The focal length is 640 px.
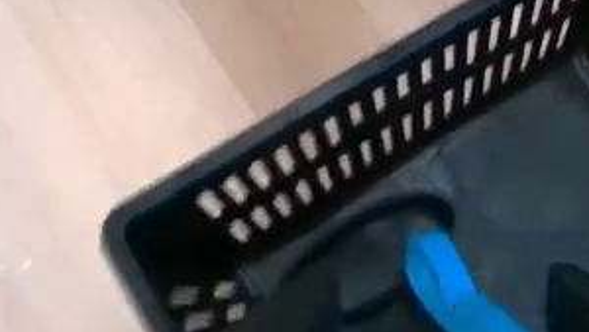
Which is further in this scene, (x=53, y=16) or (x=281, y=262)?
(x=53, y=16)

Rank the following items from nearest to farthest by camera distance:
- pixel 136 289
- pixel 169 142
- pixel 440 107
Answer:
1. pixel 136 289
2. pixel 440 107
3. pixel 169 142

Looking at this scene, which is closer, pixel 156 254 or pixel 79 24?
pixel 156 254

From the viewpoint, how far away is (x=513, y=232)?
18.5cm

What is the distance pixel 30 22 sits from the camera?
22.3 centimetres

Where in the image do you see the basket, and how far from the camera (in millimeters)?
(352, 146), 169 millimeters

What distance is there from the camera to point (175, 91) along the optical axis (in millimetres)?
212

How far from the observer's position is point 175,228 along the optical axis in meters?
0.16

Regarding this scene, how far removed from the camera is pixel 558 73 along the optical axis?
19.3 centimetres

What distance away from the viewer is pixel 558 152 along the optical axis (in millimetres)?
189

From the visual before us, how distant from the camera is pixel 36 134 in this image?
214 millimetres

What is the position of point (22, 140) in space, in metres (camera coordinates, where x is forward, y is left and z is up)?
(0.214, 0.083, 0.008)

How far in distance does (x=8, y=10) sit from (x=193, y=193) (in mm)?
117

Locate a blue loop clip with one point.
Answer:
(464,323)

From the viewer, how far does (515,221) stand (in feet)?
0.61

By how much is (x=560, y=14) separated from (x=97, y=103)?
0.14 meters

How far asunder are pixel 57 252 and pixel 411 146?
111 millimetres

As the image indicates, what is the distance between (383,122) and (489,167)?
0.146 feet

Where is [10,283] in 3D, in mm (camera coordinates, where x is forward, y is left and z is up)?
(204, 83, -35)
